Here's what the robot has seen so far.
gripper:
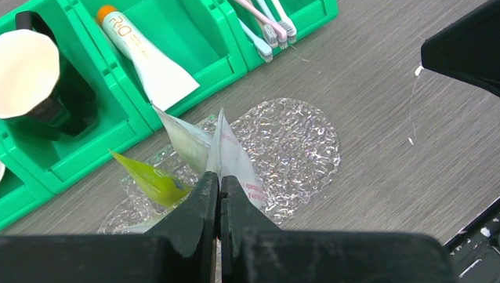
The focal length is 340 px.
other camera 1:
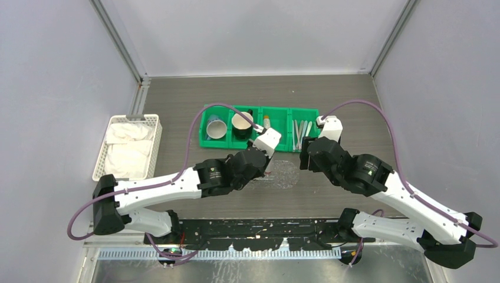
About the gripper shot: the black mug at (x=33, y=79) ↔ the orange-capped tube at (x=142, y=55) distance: 10.8 cm
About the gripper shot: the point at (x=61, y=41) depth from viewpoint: 37.4 cm
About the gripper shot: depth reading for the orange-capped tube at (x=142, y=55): 34.6 cm
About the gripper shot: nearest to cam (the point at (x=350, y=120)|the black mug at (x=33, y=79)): The black mug at (x=33, y=79)
